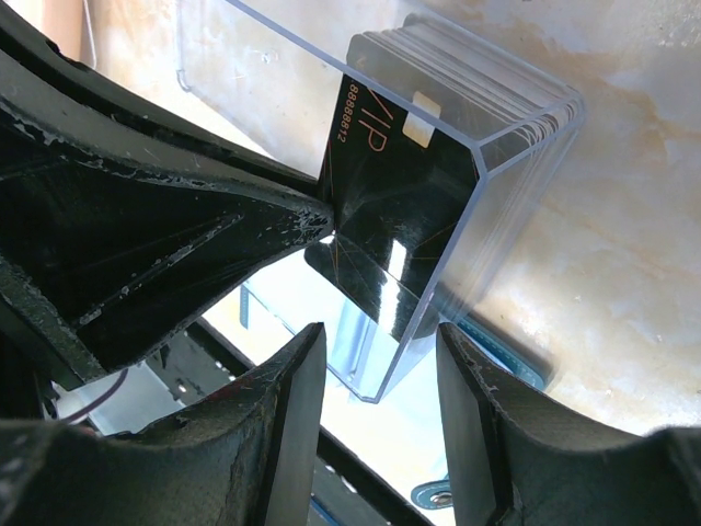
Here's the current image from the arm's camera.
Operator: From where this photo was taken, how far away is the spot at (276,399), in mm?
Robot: 89 millimetres
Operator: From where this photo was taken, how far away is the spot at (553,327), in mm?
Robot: 163 millimetres
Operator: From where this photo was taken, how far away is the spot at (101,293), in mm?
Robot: 116 millimetres
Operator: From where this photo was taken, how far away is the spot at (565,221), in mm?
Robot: 144 millimetres
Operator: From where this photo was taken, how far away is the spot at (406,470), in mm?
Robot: 272 millimetres
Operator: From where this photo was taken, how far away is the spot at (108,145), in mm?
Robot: 95 millimetres
